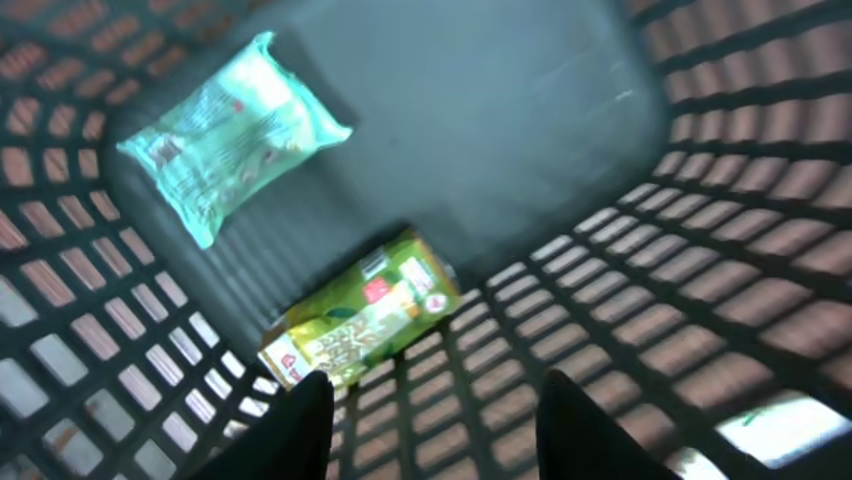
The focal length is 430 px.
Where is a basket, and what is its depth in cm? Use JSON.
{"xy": [746, 200], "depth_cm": 22.0}
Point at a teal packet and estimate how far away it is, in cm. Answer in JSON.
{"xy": [234, 134], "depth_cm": 26.7}
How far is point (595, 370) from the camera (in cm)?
18.7
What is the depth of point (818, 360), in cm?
14.1
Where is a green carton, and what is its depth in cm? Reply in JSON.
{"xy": [360, 320], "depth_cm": 27.9}
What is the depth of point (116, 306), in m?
0.239
